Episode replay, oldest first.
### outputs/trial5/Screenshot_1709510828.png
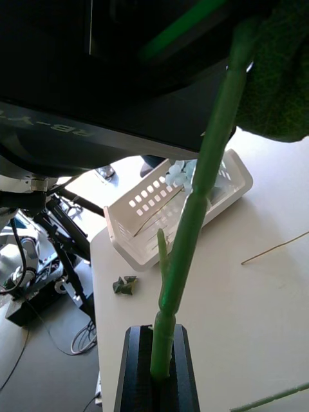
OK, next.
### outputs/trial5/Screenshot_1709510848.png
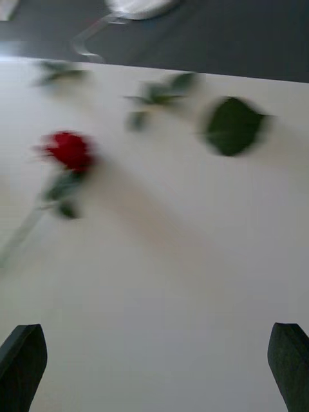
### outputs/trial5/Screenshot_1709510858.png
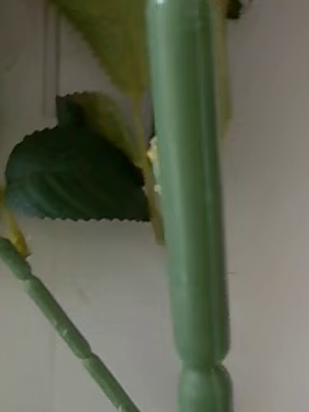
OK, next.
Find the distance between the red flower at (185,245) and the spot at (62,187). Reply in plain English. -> The distance of the red flower at (185,245) from the spot at (62,187) is about 4.8 inches.
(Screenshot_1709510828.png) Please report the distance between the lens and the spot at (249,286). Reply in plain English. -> The spot at (249,286) appears at a camera distance of 17.6 inches.
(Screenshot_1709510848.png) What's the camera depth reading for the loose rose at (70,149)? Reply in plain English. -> The loose rose at (70,149) lies at roughly 16.6 inches from the camera.
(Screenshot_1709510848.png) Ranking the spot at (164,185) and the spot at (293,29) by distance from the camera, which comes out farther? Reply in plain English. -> Depth comparison of the spot at (164,185) and the spot at (293,29): the farther is the spot at (293,29).
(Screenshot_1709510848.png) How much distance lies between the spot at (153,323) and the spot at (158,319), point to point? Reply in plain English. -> A straight line from the spot at (153,323) to the spot at (158,319) would be 0.4 inches long.
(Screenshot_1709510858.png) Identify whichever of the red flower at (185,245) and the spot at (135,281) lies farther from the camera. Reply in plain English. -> Of the red flower at (185,245) and the spot at (135,281), the more distant from the viewpoint is the spot at (135,281).
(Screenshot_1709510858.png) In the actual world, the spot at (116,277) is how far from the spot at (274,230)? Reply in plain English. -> Going straight from the spot at (116,277) to the spot at (274,230) covers 2.4 inches.
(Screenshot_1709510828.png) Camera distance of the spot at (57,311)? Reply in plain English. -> Relative to the camera, the spot at (57,311) sits at a depth of 84.4 inches.
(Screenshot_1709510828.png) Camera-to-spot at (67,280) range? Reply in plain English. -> The spot at (67,280) is at a depth of 83.0 inches.
